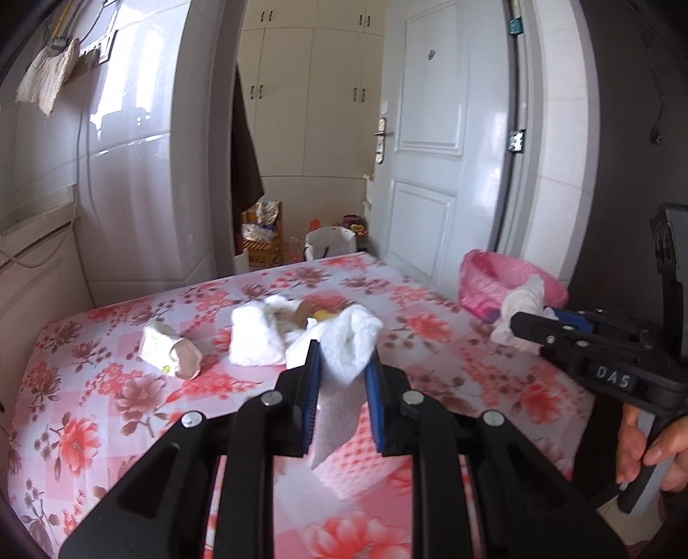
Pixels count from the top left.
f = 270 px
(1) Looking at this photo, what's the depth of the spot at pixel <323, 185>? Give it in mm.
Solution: 2146 mm.
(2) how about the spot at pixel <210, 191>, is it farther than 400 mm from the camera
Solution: Yes.
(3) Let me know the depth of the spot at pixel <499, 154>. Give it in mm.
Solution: 770 mm.
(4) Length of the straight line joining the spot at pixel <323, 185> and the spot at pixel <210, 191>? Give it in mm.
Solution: 1678 mm.
